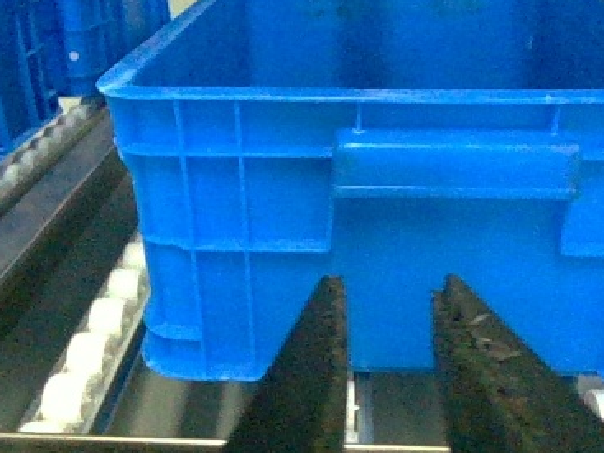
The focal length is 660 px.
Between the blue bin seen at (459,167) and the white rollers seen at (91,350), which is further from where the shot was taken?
The white rollers.
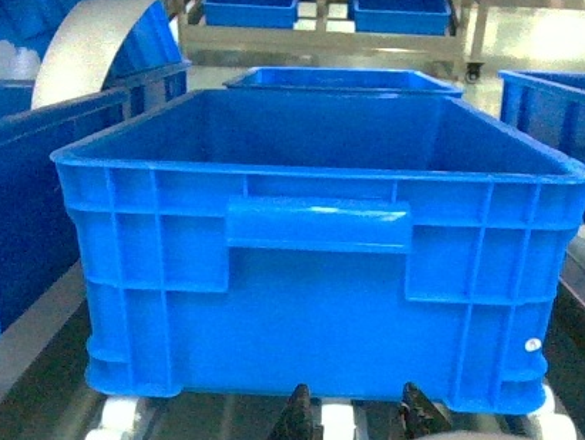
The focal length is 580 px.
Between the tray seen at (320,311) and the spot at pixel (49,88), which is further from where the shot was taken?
The spot at pixel (49,88).
